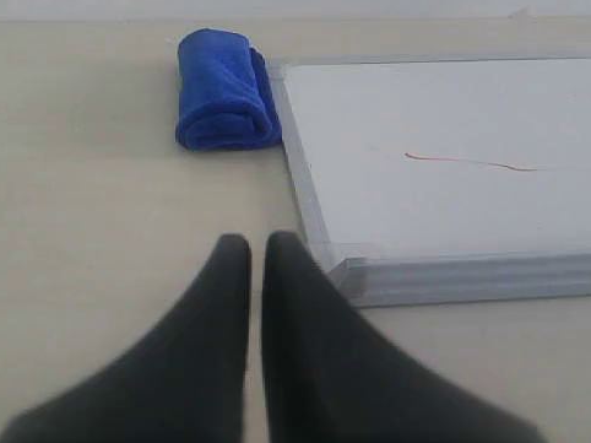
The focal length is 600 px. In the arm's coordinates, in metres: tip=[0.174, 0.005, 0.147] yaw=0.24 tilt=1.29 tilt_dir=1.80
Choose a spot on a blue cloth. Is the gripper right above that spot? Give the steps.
Blue cloth: pixel (228, 111)
Going straight down, the gripper lands: below the image
Error right in the image ≈ -0.021 m
Error up in the image ≈ 0.297 m
Image right, in the arm's axes = (cos(yaw), sin(yaw)) = (cos(0.24), sin(0.24)) = (0.971, 0.238)
Image up, in the arm's axes = (-sin(yaw), cos(yaw)) = (-0.238, 0.971)
Move = error right * image right + error up * image up = -0.021 * (0.971, 0.238) + 0.297 * (-0.238, 0.971) = (-0.091, 0.283) m
Target = tip + move = (0.174, 0.005) + (-0.091, 0.283) = (0.083, 0.288) m
Length of the move = sqrt((-0.091)^2 + 0.283^2) = 0.297 m
Lined up (within 0.02 m)? 0.297 >= 0.02, so no
